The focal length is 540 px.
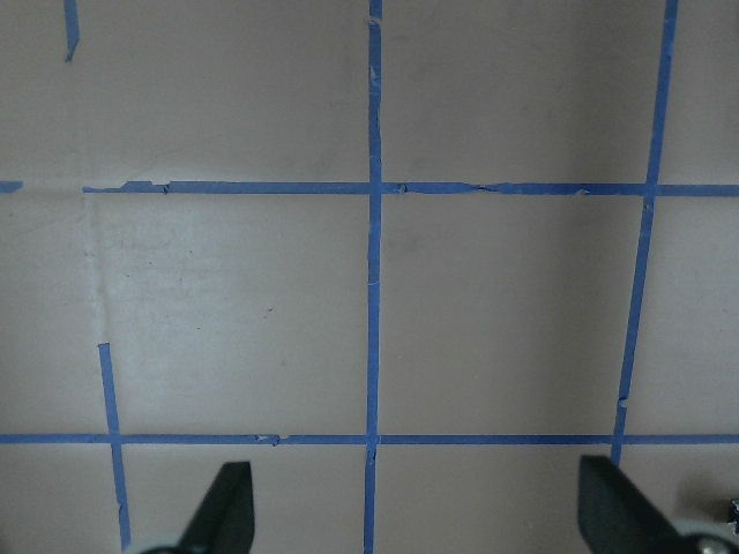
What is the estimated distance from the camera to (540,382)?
20.02 inches

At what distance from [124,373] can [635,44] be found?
532 mm

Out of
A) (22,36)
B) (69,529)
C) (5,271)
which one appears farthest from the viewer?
(69,529)

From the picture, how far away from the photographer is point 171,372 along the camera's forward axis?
0.502m

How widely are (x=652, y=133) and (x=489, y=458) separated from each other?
0.333 m

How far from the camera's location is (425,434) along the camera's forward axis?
0.520 m

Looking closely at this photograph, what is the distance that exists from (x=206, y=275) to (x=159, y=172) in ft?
0.316

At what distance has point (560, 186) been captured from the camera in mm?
465

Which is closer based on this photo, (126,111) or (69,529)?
(126,111)

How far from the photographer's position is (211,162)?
45.7 cm

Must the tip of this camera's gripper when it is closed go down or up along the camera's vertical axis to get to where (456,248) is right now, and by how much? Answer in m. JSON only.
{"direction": "up", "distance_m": 0.083}

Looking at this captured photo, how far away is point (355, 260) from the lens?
479 millimetres

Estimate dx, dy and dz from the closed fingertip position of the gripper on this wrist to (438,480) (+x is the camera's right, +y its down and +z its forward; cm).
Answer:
(5.4, 14.4, 37.2)

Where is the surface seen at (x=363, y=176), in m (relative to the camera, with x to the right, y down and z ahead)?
(-0.008, -0.087, 0.462)

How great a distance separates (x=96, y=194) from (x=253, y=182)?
0.136 m

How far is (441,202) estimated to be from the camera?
468 mm

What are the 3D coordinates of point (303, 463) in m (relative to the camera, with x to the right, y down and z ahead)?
(-0.067, 0.183, 0.526)

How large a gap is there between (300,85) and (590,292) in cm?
31.3

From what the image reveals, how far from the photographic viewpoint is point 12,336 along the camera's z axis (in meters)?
0.492

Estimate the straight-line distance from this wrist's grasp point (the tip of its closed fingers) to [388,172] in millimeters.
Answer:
335

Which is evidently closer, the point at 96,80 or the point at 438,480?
the point at 96,80

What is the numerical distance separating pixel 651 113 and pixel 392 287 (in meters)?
0.265

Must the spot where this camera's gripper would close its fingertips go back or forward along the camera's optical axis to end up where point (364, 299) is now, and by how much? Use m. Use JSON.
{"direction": "forward", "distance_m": 0.327}

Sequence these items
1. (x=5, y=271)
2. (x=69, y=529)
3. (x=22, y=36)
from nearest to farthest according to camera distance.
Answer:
(x=22, y=36)
(x=5, y=271)
(x=69, y=529)

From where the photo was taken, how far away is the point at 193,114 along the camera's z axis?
44.8 centimetres

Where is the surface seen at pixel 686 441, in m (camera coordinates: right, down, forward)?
(0.308, 0.161, 0.525)

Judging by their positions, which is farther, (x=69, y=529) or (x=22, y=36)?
(x=69, y=529)
